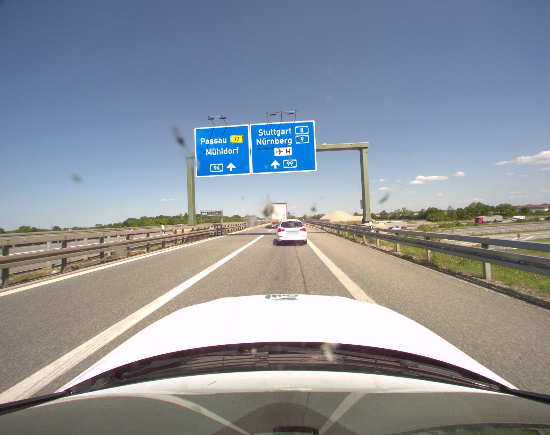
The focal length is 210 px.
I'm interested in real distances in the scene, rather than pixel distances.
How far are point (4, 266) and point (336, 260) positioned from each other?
29.6 ft

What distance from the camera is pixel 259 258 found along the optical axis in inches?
308

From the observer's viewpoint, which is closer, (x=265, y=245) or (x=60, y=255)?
(x=60, y=255)

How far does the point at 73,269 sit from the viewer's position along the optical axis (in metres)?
6.99

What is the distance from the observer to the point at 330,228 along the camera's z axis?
23642mm

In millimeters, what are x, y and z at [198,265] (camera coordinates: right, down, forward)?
(-2706, 1627, 6886)

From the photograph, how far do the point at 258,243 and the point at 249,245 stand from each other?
924 mm

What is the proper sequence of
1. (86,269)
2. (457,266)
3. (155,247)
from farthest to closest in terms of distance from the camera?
(155,247), (86,269), (457,266)

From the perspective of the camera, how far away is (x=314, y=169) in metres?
16.6

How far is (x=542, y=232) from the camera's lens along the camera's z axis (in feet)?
232

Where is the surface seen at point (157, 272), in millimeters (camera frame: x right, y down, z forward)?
(-3529, 1617, 5993)

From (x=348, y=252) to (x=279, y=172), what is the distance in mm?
9882

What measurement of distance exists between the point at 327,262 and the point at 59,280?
298 inches

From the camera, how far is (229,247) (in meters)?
11.0

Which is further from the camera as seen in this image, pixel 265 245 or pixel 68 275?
pixel 265 245

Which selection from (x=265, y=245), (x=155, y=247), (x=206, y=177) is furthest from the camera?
(x=206, y=177)

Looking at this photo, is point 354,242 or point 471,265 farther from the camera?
point 354,242

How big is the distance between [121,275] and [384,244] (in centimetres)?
1196

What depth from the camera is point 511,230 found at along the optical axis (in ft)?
240

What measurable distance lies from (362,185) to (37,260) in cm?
1804

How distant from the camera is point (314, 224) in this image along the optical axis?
38232mm

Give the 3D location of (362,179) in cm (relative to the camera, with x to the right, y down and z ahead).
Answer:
(690, -296, 1691)

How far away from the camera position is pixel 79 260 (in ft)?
32.9
